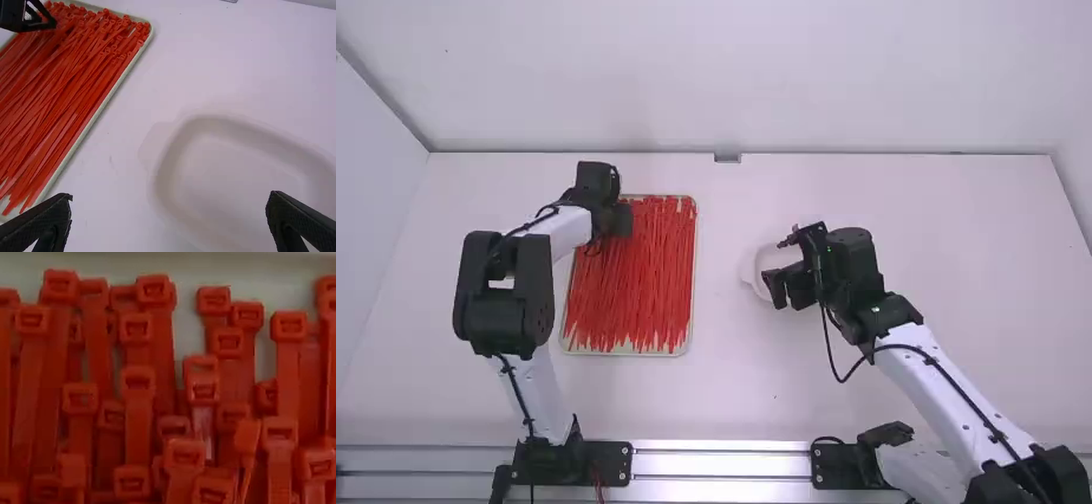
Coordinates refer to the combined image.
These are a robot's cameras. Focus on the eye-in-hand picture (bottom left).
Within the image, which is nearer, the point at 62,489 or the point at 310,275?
the point at 62,489

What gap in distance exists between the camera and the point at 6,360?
128 mm

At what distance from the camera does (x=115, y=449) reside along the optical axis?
0.123 metres

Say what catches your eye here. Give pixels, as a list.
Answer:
- tie heads [137,380]

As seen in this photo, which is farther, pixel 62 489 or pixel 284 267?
pixel 284 267

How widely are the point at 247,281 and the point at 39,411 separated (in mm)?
69

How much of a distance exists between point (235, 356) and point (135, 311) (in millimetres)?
30

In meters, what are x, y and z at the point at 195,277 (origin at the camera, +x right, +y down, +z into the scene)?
(0.008, -0.028, 0.142)

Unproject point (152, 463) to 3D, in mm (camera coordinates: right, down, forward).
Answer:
(-4, 21, 118)

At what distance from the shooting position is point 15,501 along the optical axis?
10.4 centimetres

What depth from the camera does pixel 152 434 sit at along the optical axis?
0.408ft

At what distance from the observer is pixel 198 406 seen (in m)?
0.124

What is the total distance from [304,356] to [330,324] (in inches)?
0.41

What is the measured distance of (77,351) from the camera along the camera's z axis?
0.133m

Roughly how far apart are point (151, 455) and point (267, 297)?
0.187 feet

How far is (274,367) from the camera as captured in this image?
0.450 feet

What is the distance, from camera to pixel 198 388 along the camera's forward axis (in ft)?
0.405
